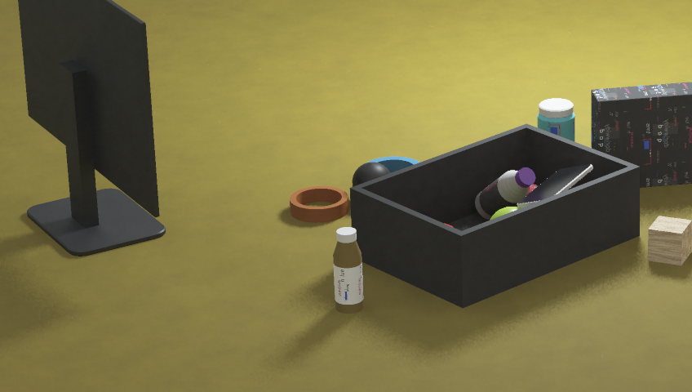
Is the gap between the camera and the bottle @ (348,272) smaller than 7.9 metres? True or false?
true
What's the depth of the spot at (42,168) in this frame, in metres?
4.77 metres
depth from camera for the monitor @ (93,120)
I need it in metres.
4.43 metres
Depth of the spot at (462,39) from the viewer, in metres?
5.28 metres
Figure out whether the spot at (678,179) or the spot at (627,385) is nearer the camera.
the spot at (627,385)
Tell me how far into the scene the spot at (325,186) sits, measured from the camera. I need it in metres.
4.58 metres
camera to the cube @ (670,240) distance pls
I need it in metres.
4.29 metres
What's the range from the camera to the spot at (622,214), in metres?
4.37 metres
